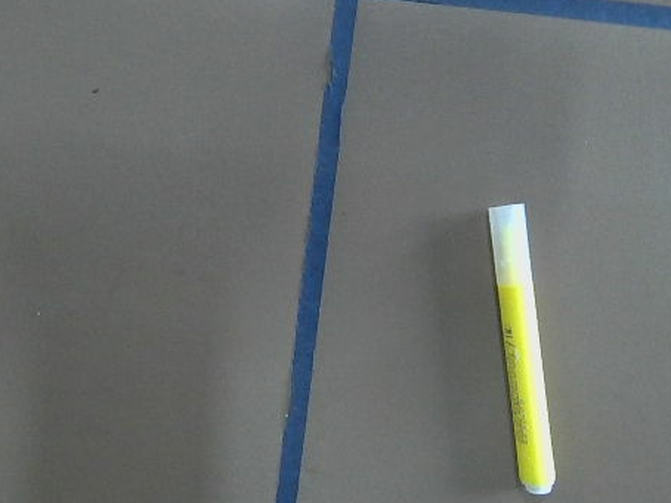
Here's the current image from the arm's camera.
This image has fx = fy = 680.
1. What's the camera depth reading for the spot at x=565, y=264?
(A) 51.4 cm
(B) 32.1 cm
B
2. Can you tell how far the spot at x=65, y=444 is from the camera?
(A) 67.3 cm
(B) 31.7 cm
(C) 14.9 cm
B
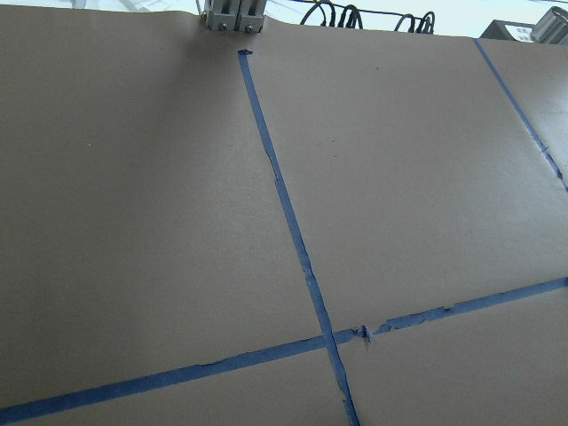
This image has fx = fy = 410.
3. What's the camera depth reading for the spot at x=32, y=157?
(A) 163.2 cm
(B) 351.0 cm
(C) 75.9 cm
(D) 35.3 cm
D
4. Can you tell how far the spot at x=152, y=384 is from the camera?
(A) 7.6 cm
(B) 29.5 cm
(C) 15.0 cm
B
